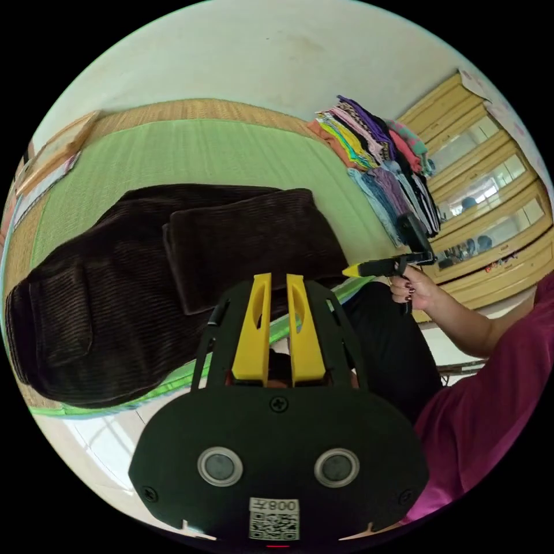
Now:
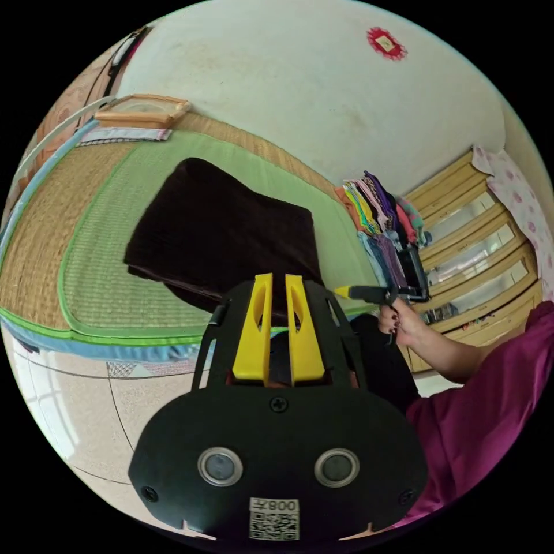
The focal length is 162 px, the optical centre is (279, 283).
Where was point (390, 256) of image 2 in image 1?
[395, 193]
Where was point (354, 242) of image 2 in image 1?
[345, 186]
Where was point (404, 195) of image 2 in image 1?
[396, 118]
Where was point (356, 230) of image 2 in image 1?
[345, 167]
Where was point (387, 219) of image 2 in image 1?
[381, 147]
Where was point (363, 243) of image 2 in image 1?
[358, 183]
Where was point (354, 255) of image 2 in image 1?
[346, 203]
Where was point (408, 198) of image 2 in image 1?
[402, 121]
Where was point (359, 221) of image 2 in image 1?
[346, 156]
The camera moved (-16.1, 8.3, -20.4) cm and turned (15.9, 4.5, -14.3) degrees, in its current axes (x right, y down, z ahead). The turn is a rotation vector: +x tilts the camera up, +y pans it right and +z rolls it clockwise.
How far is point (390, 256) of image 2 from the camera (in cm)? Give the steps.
Same point in image 1: (395, 193)
Lens distortion: too large to triangulate
Depth ~ 107.1 cm
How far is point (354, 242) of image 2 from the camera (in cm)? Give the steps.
Same point in image 1: (345, 186)
Lens distortion: too large to triangulate
Depth ~ 107.7 cm
